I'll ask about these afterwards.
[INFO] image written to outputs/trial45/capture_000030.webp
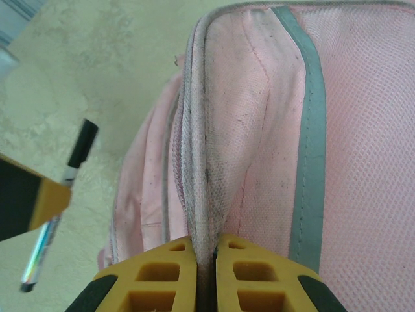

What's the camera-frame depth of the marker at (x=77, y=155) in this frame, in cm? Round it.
21 cm

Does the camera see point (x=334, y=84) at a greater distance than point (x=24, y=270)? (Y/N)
N

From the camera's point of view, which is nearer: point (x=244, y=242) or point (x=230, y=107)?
point (x=244, y=242)

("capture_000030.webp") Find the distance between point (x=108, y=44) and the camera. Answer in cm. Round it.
36 cm

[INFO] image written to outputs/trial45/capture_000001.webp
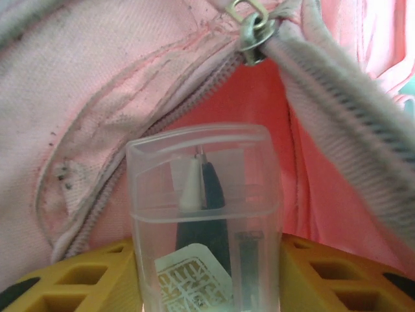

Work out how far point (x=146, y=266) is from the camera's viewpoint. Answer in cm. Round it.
8 cm

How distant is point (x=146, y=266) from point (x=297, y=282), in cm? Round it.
4 cm

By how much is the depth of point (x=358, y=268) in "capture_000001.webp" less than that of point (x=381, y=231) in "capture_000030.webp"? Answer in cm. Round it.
6 cm

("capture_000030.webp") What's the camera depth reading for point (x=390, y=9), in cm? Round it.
16 cm

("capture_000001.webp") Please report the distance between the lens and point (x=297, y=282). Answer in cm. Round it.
7 cm

